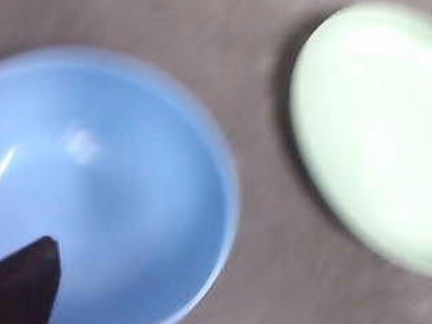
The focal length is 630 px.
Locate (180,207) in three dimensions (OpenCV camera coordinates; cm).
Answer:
(-1.8, 2.4, 33.7)

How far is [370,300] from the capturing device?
389mm

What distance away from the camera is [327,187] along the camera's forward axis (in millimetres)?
387

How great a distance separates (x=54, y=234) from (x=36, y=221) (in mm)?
11

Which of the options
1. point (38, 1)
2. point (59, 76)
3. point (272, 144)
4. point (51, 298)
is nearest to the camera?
point (51, 298)

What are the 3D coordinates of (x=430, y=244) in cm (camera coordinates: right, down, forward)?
(14.2, 5.5, 41.5)

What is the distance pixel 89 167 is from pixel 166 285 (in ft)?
0.270

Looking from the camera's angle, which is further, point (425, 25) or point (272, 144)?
point (425, 25)

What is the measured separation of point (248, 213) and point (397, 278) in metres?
0.109

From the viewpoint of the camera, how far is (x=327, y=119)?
0.417 m

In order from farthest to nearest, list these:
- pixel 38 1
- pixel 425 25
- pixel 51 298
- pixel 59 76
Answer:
pixel 425 25, pixel 38 1, pixel 59 76, pixel 51 298

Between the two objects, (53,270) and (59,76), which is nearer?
(53,270)

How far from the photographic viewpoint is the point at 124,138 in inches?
13.63

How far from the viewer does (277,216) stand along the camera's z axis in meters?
0.385

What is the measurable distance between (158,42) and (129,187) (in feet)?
0.329

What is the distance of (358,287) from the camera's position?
1.278 feet

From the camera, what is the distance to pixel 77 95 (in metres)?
0.327

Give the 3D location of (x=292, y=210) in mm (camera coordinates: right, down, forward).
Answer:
(47, 30, 390)

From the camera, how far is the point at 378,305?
39.0 cm

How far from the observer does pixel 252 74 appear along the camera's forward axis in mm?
416

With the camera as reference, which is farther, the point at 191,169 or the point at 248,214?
the point at 248,214

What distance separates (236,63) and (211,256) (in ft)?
0.498

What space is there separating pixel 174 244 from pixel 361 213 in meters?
0.134
